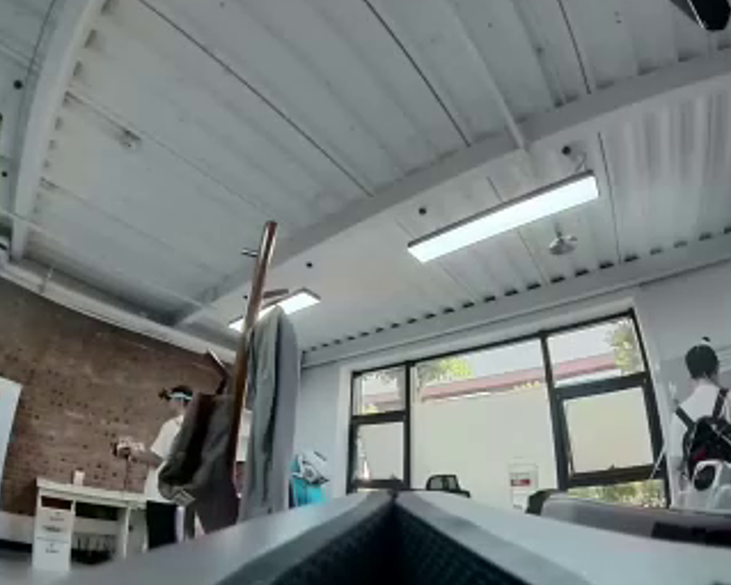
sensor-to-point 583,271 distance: 3.36 metres
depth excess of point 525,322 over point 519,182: 1.34 metres
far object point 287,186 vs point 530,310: Point 530,310
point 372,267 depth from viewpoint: 3.43 metres
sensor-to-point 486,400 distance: 3.82 metres
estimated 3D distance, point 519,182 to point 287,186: 1.72 metres
